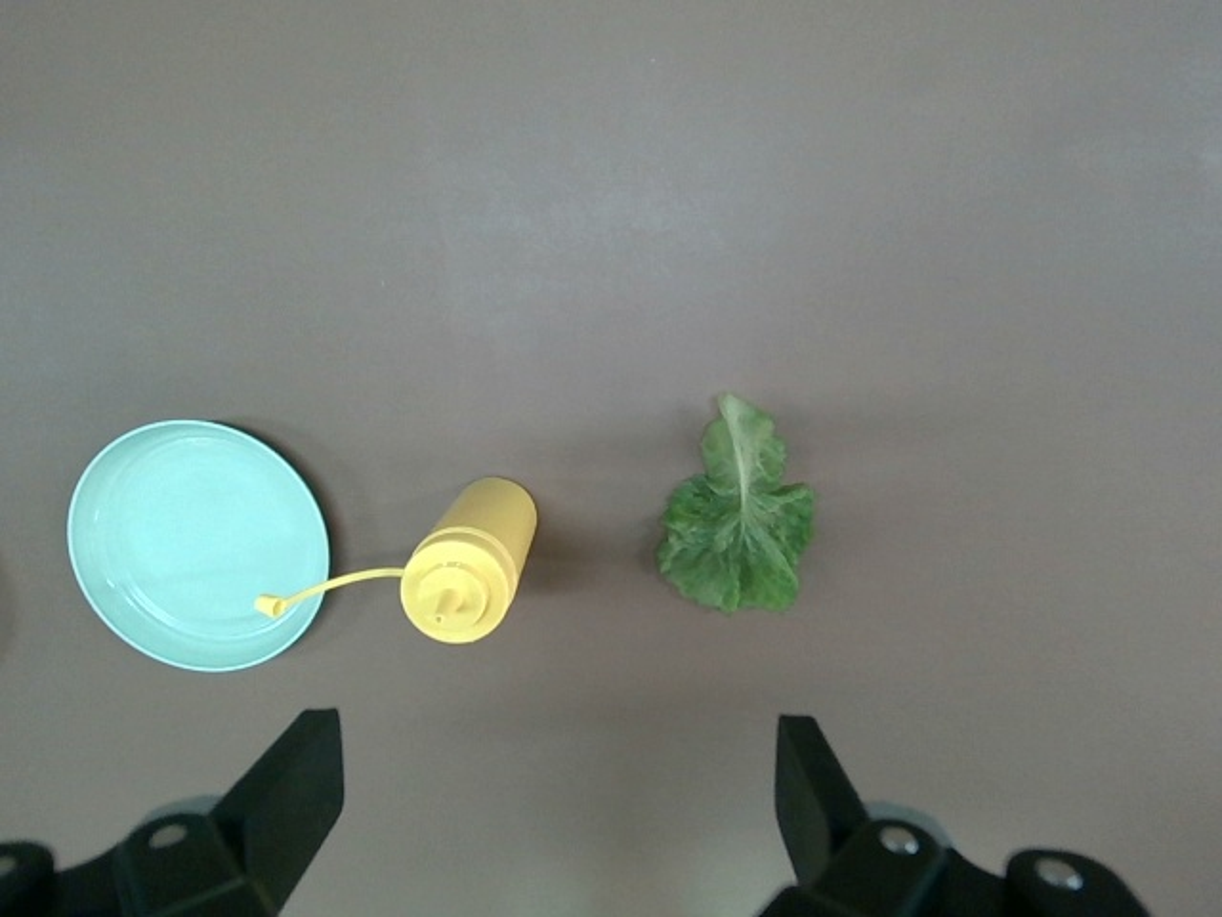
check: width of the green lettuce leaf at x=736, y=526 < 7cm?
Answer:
nope
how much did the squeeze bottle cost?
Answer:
Can't tell from the photo.
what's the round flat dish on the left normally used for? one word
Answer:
Serving
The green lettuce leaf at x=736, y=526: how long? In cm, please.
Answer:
My estimate is 15.7cm.
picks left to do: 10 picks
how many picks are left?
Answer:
10 picks
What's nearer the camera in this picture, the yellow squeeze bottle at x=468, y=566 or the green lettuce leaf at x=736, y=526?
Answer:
The closer one is the yellow squeeze bottle.
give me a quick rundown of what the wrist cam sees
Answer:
A mint green plate, a yellow squeeze bottle and a green lettuce leaf are laid out in a row on a plain grey-brown surface. The bottle's attached cap strap reaches over the edge of the plate. Two black gripper fingers show at the bottom of the view.
